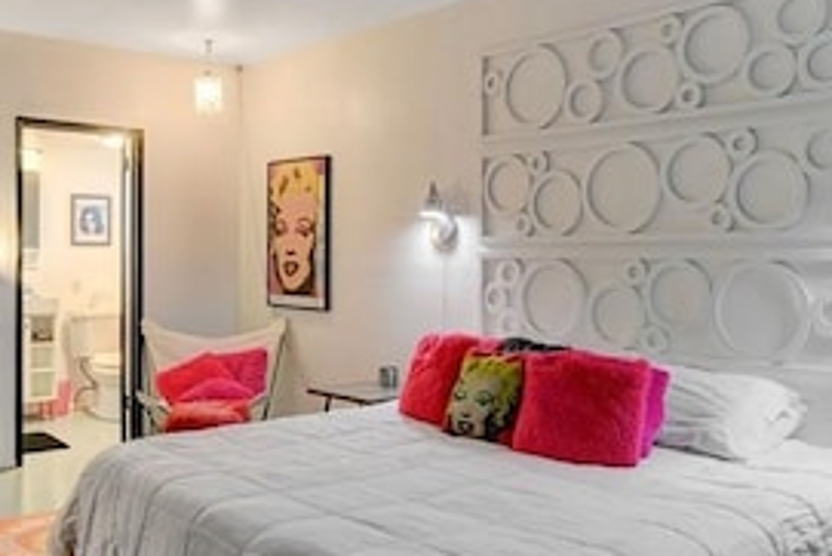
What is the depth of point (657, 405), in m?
3.229
